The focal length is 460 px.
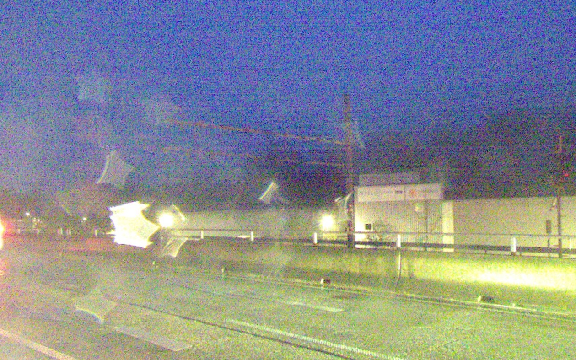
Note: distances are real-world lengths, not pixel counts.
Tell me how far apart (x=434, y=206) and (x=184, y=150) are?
35.7 metres

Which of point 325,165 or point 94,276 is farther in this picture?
point 325,165

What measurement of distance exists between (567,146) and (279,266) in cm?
969

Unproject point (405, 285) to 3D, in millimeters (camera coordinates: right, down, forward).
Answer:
(2239, 1949, 8526)

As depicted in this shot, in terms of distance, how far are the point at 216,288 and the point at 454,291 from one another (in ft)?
16.0

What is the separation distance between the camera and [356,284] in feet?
30.3

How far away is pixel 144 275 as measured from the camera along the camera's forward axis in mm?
12481

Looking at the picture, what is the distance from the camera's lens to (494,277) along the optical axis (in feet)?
24.6

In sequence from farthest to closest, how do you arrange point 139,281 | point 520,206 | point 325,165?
point 520,206 → point 325,165 → point 139,281

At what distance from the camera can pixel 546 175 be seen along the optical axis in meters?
14.0

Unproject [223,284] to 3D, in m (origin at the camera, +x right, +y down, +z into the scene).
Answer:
(-1.47, 2.30, 10.30)

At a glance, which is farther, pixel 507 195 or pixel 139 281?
pixel 507 195

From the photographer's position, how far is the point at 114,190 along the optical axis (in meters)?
70.8

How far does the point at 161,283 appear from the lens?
10661 millimetres

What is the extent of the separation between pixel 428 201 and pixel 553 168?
3646cm

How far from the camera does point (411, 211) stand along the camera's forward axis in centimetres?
4970

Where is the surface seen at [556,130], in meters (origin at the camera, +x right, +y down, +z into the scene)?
(8.12, -1.45, 13.66)

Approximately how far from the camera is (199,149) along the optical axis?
2137 cm

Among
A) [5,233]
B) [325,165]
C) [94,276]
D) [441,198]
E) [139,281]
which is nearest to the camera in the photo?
[139,281]

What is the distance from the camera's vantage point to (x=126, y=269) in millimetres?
14265

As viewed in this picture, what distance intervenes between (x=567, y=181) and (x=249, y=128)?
1491cm

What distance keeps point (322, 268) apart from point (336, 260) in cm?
40

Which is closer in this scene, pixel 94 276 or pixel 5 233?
pixel 94 276
